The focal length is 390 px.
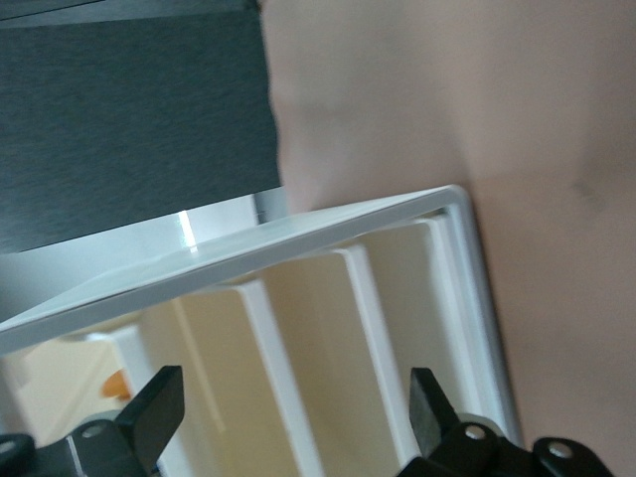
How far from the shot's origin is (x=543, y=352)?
0.792 feet

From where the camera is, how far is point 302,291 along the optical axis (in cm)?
26.6

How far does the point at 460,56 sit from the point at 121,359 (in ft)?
0.841

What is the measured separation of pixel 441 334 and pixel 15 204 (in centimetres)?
276.1

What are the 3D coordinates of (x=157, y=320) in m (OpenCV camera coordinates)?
(-0.090, 0.043, 0.211)

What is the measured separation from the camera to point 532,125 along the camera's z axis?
0.673 feet

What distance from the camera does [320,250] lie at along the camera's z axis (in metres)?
0.235

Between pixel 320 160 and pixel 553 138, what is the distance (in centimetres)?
31.8

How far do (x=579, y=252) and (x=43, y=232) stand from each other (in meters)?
2.873

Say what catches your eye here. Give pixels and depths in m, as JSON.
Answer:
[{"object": "cream fronts", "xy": [319, 337], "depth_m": 0.275}]

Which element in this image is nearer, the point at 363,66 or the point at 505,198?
the point at 505,198

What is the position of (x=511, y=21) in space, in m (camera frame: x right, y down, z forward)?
(0.099, -0.116, 0.200)

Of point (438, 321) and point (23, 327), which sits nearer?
point (23, 327)

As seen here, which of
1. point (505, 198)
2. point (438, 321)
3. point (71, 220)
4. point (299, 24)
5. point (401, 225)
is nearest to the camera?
point (505, 198)

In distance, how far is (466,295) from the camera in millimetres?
267

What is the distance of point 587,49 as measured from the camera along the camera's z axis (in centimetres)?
17.0

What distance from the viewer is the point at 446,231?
0.261 meters

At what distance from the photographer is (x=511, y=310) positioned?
10.13 inches
